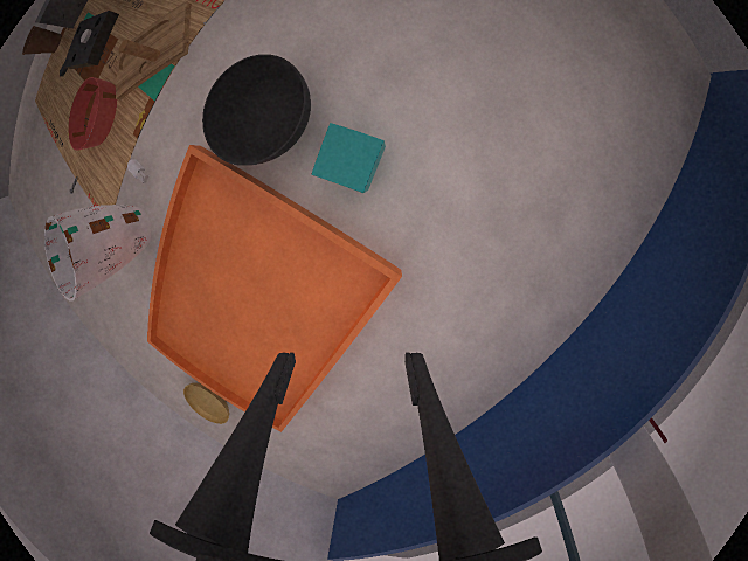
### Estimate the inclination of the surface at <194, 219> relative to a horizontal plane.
0 degrees.

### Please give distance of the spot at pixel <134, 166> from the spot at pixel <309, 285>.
284 mm.

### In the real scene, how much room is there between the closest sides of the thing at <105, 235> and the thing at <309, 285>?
29 mm.

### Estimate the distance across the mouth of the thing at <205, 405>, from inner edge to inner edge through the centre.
92 mm.

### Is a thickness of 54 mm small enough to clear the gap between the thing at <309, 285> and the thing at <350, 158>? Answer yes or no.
No.

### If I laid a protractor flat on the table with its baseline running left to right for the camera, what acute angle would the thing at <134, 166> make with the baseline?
40 degrees.

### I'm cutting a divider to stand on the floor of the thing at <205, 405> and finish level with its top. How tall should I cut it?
11 mm.

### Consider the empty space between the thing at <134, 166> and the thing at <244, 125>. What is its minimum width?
136 mm.

